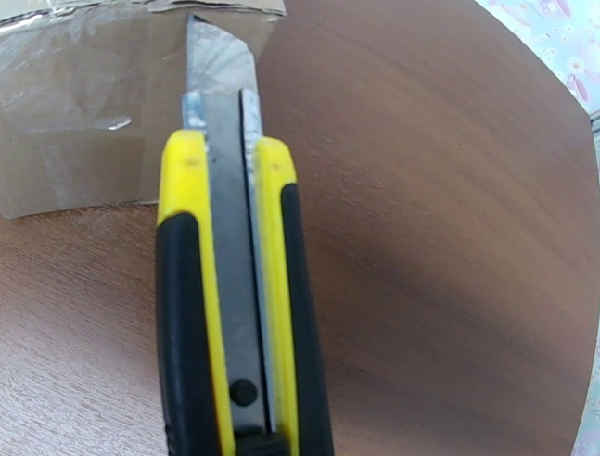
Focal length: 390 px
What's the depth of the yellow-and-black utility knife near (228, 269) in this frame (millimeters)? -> 74 millimeters
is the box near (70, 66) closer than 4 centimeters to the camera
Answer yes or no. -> no
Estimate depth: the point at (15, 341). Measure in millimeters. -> 177 millimeters
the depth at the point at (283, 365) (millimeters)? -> 70 millimeters
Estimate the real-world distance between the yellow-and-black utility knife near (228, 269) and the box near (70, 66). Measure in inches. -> 3.2 inches
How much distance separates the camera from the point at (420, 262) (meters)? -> 0.284 meters
